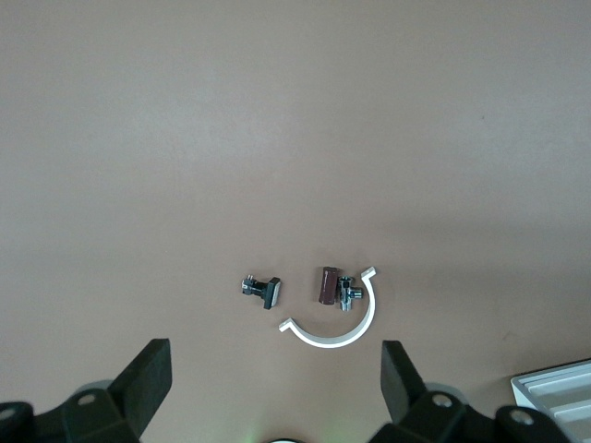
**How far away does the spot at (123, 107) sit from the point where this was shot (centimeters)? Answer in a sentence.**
The distance from the camera to the spot at (123, 107) is 60.8 centimeters.

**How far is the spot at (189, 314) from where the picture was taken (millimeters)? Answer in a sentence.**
Seen from the camera, the spot at (189, 314) lies at a depth of 661 millimeters.

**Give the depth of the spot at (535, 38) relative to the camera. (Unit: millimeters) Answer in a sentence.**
The spot at (535, 38) appears at a camera distance of 552 millimeters.

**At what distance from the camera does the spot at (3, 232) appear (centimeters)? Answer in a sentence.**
The spot at (3, 232) sits 65.7 centimeters from the camera.

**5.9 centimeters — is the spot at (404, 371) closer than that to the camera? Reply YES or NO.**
NO

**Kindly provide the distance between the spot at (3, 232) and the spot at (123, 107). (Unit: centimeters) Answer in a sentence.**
The distance of the spot at (3, 232) from the spot at (123, 107) is about 33.1 centimeters.

